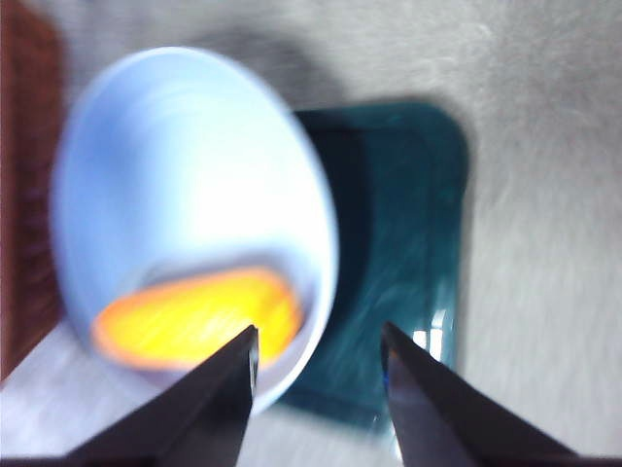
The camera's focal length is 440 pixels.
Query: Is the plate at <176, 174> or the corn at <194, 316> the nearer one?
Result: The corn sits closer.
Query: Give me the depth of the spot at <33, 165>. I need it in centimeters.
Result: 29.0 cm from the camera.
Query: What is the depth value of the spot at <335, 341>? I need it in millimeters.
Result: Around 221 mm.
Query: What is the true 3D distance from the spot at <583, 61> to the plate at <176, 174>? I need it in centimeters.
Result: Close to 20.7 cm.
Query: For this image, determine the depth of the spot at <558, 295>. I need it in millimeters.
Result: Approximately 174 mm.
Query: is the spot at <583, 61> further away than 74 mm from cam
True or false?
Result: true
